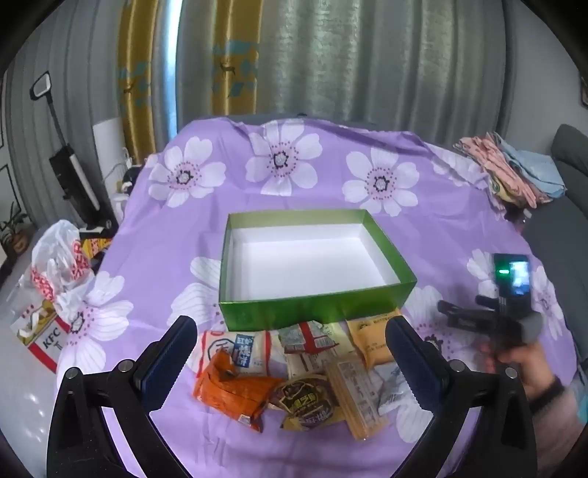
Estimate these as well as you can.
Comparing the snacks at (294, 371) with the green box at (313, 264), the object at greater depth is the green box.
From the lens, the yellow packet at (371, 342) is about 26.4 cm away.
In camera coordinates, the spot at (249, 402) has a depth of 18.9 cm.
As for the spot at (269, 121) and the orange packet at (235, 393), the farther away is the spot at (269, 121).
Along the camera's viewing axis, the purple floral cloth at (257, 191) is 64.0 cm out.
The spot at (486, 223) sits 56.0 cm from the camera.
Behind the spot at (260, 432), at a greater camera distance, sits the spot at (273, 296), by 15.9 cm.
